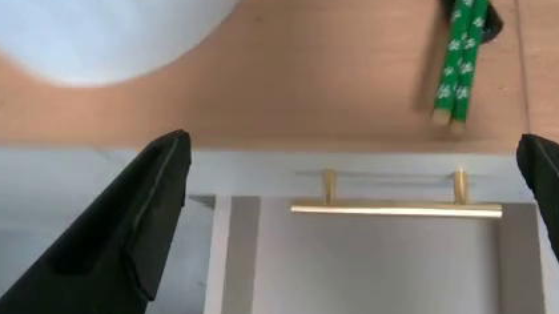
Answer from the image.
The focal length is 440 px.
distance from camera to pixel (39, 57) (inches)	7
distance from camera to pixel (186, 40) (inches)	8
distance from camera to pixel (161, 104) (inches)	8
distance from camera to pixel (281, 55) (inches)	8
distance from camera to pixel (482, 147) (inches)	7
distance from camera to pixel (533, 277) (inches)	16
